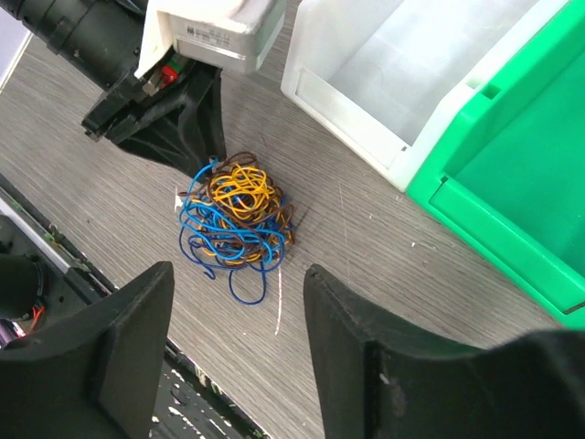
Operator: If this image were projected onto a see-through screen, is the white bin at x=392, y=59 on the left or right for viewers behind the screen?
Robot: Left
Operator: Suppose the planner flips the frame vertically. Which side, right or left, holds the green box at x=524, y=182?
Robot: Right
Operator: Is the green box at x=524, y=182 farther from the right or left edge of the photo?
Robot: Left
